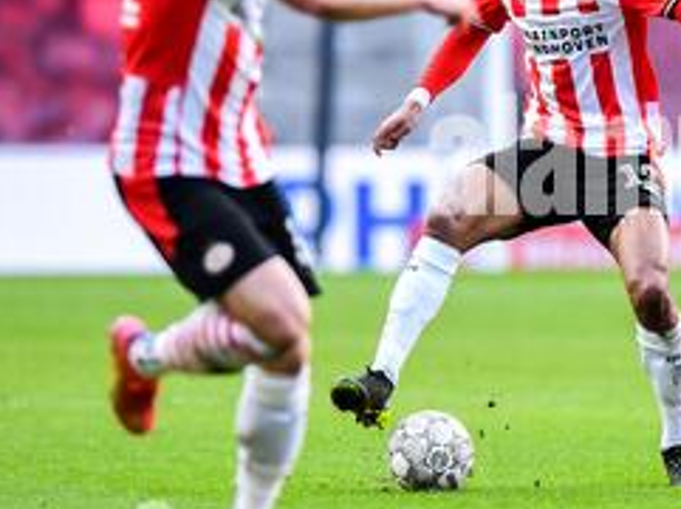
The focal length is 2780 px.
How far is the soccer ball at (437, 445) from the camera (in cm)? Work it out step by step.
Edge pixels: (387, 451), (475, 451)
Actual span: about 30.7 cm
Span in the image = 475 - 387 = 88 px
Depth = focal length * actual span / span in the image = 2780 * 30.7 / 88 = 969.8 cm
